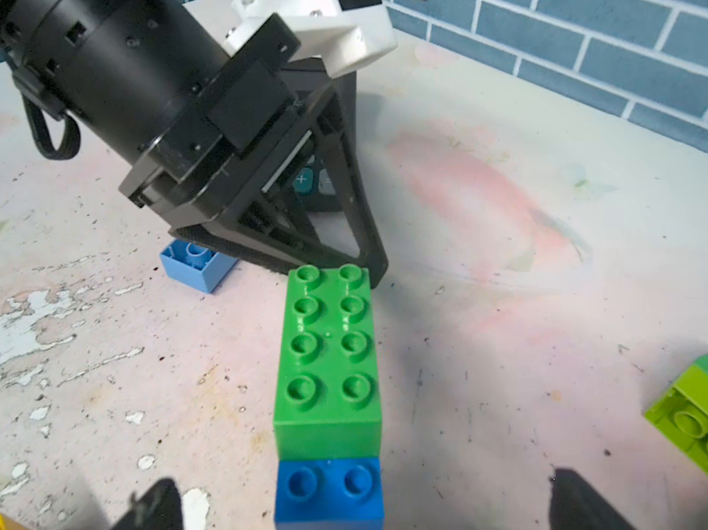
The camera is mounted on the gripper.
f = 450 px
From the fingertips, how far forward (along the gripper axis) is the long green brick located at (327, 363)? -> 42 mm
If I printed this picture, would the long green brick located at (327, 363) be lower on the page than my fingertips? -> No
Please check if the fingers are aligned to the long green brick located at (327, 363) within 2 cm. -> Yes
